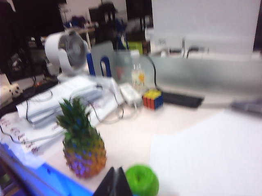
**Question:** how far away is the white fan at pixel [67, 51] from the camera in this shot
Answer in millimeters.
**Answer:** 998 mm

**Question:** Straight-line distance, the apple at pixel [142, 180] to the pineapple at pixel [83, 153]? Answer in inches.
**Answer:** 6.0 in

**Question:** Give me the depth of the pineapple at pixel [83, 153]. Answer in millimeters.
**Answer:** 440 mm

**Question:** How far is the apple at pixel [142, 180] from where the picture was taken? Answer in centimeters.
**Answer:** 37.5 cm

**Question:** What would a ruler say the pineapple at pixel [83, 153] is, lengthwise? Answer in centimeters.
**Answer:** 20.7 cm

